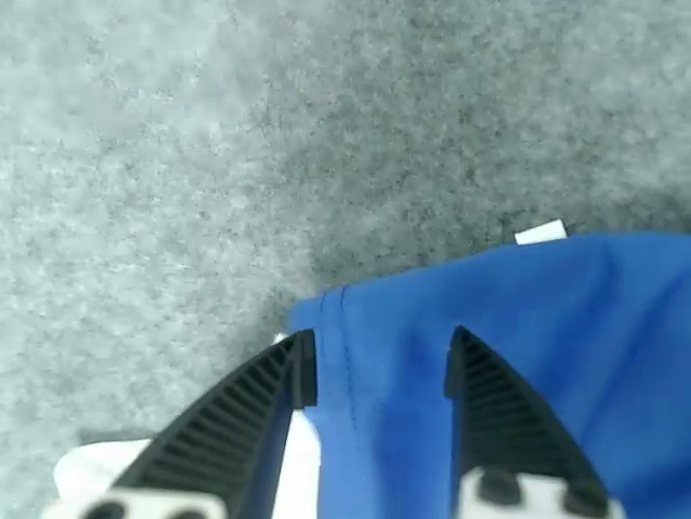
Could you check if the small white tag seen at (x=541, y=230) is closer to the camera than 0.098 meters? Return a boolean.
false
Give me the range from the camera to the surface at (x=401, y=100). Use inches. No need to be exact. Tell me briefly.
The z-distance from the camera to the surface at (x=401, y=100) is 6 inches.
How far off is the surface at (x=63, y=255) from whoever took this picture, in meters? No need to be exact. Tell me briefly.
From the viewpoint of this photo, the surface at (x=63, y=255) is 0.19 meters away.
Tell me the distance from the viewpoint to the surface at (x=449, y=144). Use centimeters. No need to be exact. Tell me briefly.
Measured from the camera, the surface at (x=449, y=144) is 16 centimeters away.
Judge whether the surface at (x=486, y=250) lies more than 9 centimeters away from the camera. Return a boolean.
true
